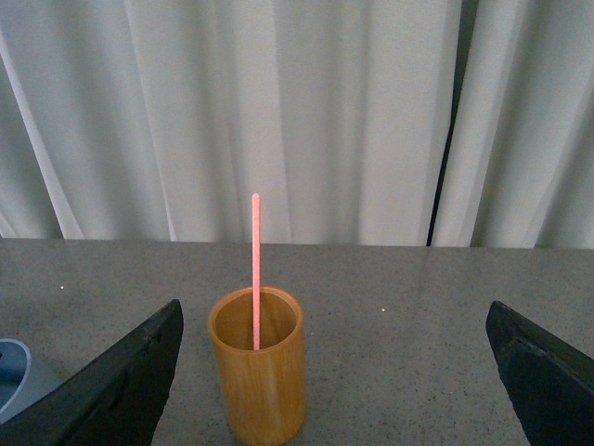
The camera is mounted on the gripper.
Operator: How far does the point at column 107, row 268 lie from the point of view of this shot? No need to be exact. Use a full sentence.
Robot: From the lens, the point at column 107, row 268 is about 60 cm away.
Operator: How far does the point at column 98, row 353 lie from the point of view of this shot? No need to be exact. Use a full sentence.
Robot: From the lens, the point at column 98, row 353 is about 45 cm away.
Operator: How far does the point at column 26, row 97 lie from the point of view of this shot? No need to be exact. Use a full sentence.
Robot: From the lens, the point at column 26, row 97 is about 55 cm away.
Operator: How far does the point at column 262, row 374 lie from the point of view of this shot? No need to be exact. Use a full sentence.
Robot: From the lens, the point at column 262, row 374 is about 29 cm away.
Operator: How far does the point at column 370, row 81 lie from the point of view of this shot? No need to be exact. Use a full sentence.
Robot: From the lens, the point at column 370, row 81 is about 51 cm away.
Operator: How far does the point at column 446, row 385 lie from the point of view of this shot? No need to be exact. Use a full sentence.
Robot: From the lens, the point at column 446, row 385 is about 40 cm away.
